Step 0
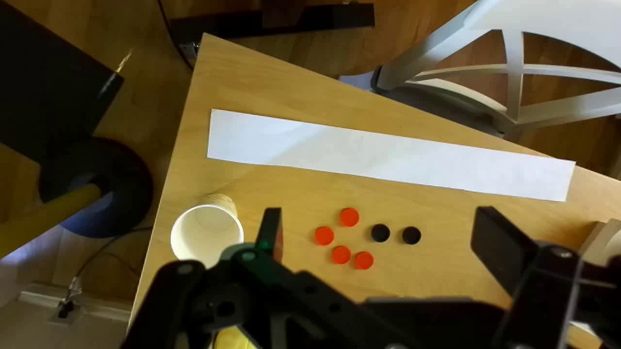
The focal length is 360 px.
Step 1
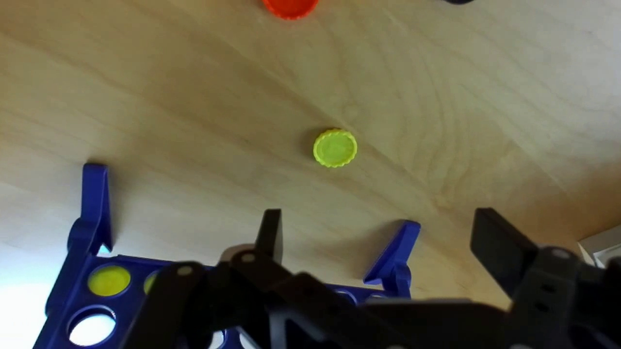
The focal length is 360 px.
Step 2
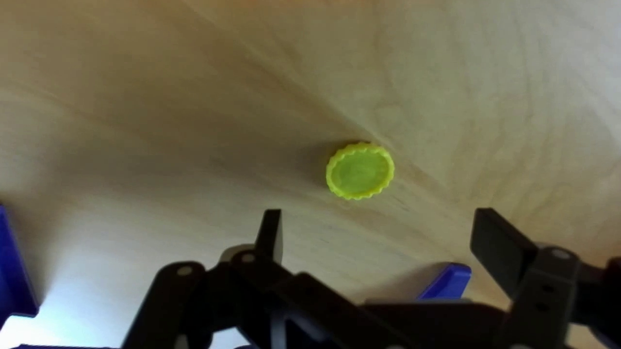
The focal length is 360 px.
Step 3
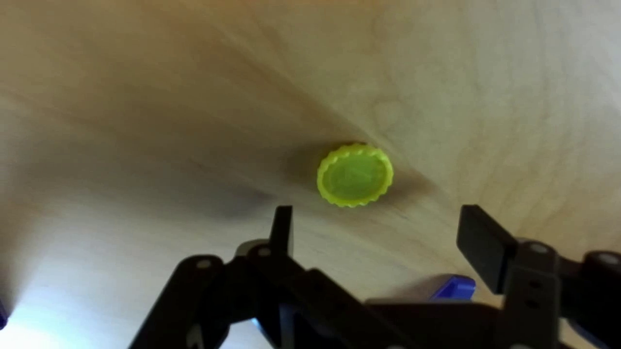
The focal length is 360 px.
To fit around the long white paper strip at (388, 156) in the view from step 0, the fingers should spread 7.3 cm.
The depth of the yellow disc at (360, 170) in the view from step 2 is 16.6 cm.
